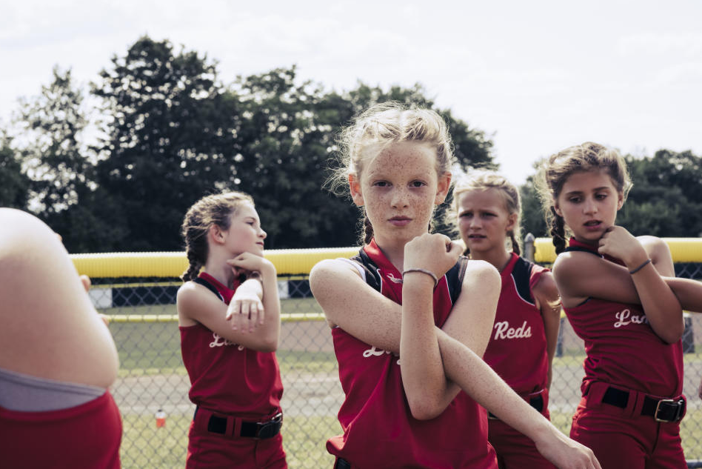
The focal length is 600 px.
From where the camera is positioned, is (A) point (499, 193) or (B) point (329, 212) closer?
(A) point (499, 193)

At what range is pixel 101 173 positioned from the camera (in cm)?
3970

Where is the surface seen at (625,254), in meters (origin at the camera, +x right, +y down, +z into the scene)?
(1.20, 0.09, 2.65)

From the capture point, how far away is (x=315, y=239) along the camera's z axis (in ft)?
144

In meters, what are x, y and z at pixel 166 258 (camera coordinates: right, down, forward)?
(-1.39, 0.18, 4.53)

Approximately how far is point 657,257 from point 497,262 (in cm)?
82

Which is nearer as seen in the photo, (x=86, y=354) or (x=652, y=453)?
(x=86, y=354)

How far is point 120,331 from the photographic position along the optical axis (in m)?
14.3

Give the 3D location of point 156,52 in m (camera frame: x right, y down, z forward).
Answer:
(-13.19, -12.37, 41.00)

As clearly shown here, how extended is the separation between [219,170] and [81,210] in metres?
9.34

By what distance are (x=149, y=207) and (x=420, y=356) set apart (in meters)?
40.1

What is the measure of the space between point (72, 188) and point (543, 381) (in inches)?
1594

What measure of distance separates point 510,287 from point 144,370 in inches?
344

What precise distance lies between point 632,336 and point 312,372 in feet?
26.1

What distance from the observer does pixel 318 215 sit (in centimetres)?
4300

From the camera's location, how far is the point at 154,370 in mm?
11008

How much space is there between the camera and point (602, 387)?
9.36ft

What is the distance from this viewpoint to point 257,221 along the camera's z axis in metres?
3.76

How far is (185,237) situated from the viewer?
3.83 meters

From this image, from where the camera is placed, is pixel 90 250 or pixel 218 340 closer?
pixel 218 340

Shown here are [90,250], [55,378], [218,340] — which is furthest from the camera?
[90,250]

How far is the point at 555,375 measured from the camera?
9.59 metres

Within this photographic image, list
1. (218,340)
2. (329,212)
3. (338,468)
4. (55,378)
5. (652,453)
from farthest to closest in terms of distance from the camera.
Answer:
1. (329,212)
2. (218,340)
3. (652,453)
4. (338,468)
5. (55,378)
